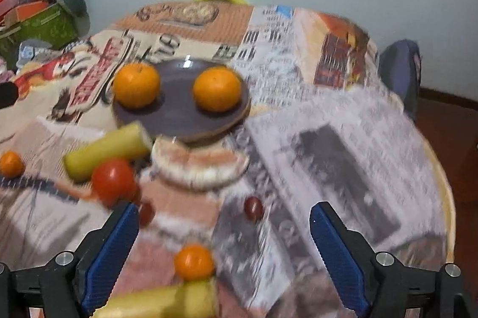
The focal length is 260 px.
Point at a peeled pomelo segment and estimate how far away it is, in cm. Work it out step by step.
Location: (208, 167)
Edges: (151, 157), (241, 175)
Apparent span = √((241 - 151)² + (175 - 157)²) = 92 px
Physical span ≈ 9.7 cm
Distance = focal length · physical span / apparent span = 260 · 9.7 / 92 = 27.4 cm
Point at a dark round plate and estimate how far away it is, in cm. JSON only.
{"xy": [172, 116], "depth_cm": 34.8}
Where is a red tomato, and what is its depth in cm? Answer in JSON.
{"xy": [114, 183], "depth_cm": 23.0}
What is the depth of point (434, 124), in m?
1.22
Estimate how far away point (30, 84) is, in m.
0.40
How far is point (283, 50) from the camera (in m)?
0.49
